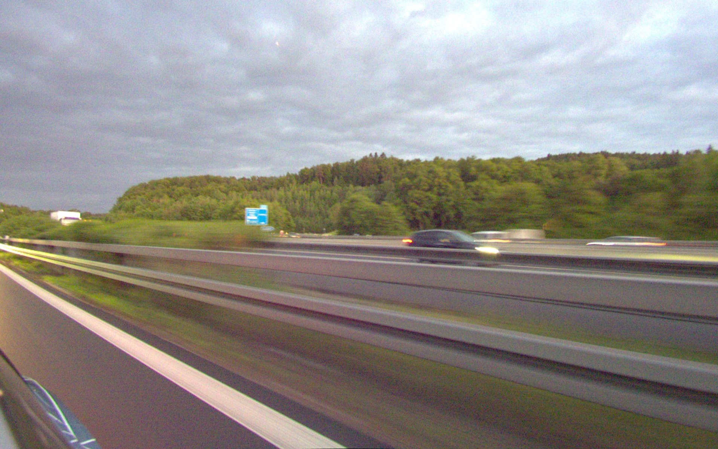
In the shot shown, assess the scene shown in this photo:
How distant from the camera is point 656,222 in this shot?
42837mm

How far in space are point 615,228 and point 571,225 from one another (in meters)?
4.88

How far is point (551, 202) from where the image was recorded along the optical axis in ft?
175

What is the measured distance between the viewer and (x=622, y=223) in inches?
1727

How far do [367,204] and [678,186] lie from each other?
6637 cm

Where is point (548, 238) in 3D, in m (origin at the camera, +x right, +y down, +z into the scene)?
(20.15, 1.52, 38.47)

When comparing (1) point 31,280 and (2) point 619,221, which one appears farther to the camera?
(2) point 619,221

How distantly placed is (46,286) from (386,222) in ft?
202

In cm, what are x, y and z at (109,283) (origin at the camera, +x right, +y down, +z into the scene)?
(-688, 164, 1052)

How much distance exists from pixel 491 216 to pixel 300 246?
53.0 m

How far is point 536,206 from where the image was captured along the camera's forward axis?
169ft

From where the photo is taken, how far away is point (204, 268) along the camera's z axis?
8.58 meters

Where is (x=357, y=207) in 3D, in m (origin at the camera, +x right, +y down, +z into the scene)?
(0.90, -3.19, 75.68)

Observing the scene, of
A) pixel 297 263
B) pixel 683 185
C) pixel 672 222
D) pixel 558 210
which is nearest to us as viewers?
pixel 297 263

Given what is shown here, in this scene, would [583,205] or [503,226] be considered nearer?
[583,205]

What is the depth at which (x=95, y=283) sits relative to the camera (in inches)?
400

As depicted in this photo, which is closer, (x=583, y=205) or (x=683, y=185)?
(x=583, y=205)

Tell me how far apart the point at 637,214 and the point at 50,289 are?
176ft

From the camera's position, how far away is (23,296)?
28.2 ft

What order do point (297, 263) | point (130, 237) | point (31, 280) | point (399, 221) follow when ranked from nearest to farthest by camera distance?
point (297, 263) → point (130, 237) → point (31, 280) → point (399, 221)

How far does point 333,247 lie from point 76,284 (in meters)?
7.44

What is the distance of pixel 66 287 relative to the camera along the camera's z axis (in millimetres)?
9658

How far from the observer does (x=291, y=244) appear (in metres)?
8.34
